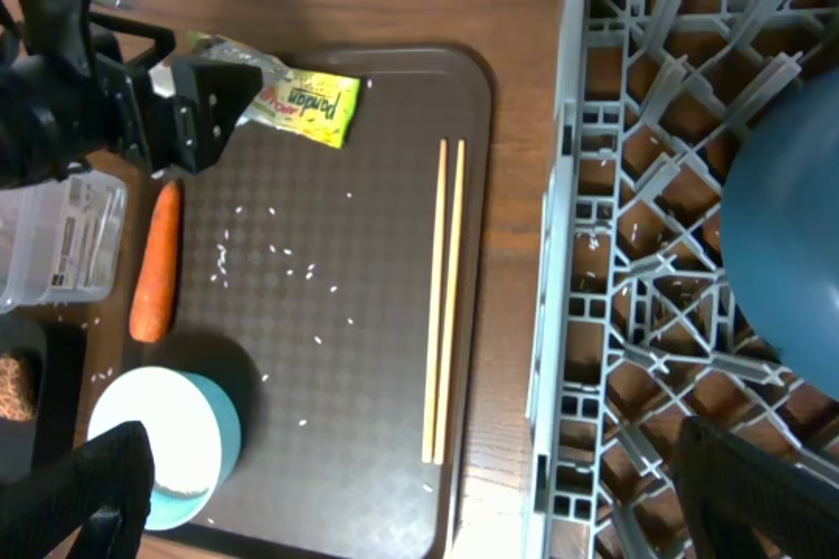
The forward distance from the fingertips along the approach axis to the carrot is 30.3 cm.
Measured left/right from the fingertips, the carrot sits 21.6 cm to the left.
